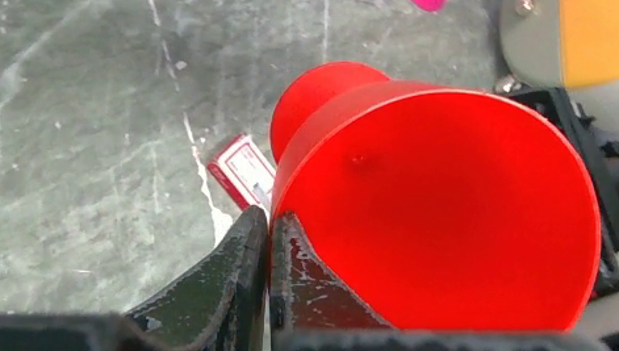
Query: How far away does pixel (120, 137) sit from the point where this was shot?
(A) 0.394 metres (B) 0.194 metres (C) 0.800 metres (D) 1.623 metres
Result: (A)
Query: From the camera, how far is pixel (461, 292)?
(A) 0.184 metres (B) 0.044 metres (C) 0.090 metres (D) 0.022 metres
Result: (A)
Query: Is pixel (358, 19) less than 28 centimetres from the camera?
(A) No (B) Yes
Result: (A)
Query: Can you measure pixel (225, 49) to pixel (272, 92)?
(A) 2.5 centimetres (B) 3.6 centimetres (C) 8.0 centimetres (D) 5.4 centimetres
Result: (D)
